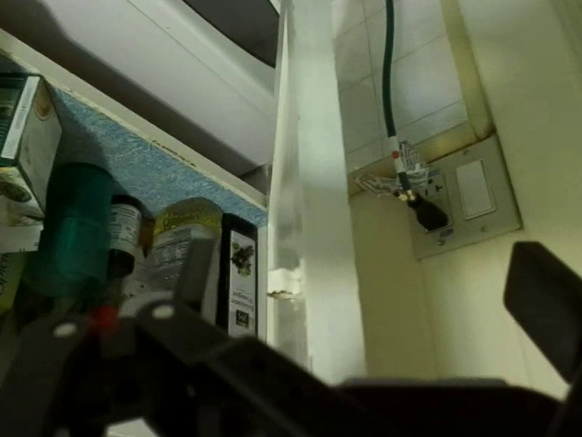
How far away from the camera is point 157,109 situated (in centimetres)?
69.6

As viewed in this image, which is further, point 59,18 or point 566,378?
point 59,18

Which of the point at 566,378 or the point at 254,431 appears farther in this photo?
the point at 566,378

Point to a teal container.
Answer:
[72,223]

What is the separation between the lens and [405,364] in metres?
0.58

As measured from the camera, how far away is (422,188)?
2.055 ft

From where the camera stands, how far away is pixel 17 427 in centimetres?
8.1

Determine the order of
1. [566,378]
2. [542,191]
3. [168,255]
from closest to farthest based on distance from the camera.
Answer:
[566,378] → [542,191] → [168,255]

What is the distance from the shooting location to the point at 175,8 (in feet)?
1.85

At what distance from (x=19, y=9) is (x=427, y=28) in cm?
48.6

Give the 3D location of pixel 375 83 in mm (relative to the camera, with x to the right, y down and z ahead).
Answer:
(112, -179, 725)

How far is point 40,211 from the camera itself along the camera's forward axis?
509mm

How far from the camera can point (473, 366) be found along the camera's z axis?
534 mm

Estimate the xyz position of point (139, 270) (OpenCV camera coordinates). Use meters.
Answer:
(-0.197, 0.067, 0.692)

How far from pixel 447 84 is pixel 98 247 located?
0.46 metres

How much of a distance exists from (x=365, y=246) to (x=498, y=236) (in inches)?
6.17

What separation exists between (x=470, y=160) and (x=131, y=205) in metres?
0.41

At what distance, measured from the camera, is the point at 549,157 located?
551 millimetres
